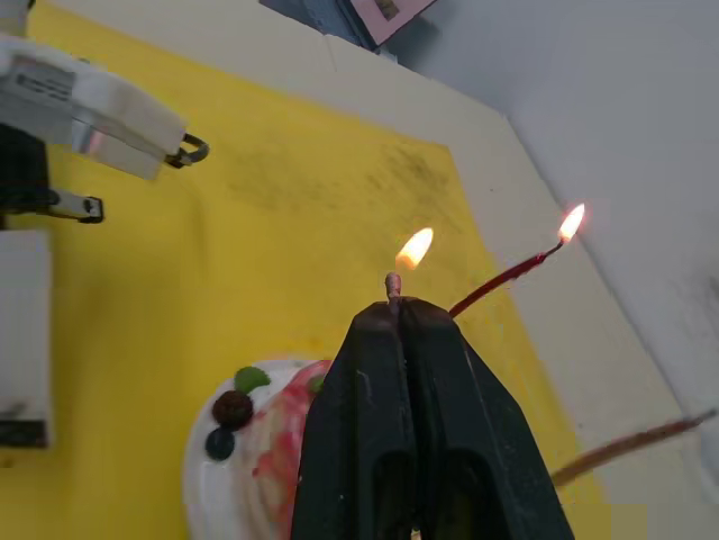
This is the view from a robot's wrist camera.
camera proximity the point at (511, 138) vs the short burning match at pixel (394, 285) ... short burning match at pixel (394, 285)
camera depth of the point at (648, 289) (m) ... 0.604
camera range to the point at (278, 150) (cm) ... 39.3
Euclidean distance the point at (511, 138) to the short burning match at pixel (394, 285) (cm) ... 77.4
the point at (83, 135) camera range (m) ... 0.152
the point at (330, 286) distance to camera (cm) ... 32.9
